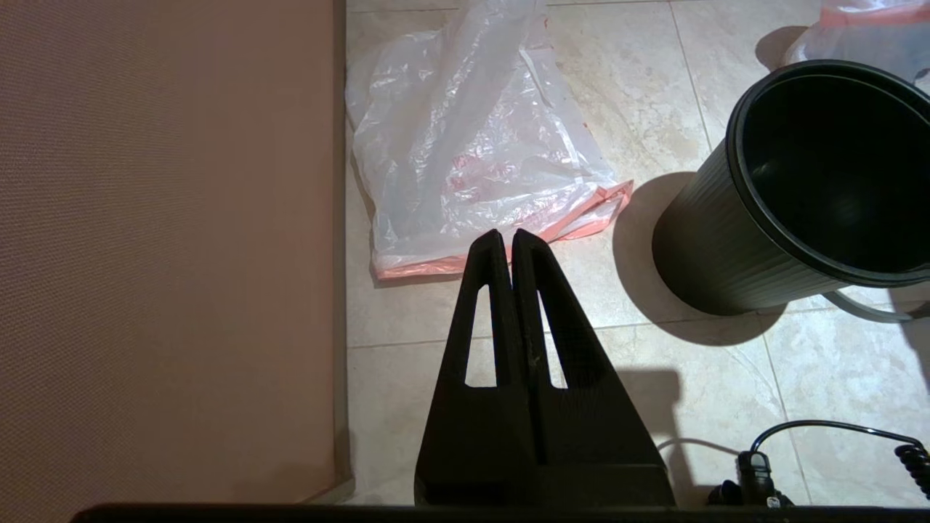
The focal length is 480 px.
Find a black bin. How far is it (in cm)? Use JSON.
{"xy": [825, 118], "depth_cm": 56.6}
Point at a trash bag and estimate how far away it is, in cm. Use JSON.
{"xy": [479, 157], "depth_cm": 72.6}
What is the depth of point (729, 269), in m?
0.555
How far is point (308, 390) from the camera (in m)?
0.522
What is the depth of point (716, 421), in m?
0.651
